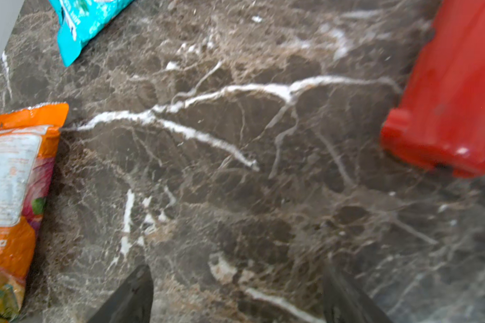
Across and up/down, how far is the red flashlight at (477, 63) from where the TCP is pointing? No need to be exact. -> Go 9 cm to the right and 7 cm up.
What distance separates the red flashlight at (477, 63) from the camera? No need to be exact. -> Somewhere near 9 cm.
